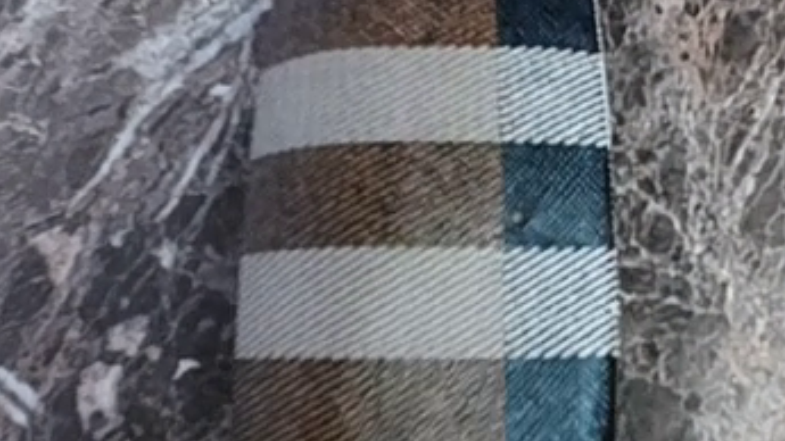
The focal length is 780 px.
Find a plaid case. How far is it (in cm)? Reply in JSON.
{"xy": [428, 342], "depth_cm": 11.1}
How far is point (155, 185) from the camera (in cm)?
17.1
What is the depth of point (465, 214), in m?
0.116
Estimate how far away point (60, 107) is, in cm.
18.4
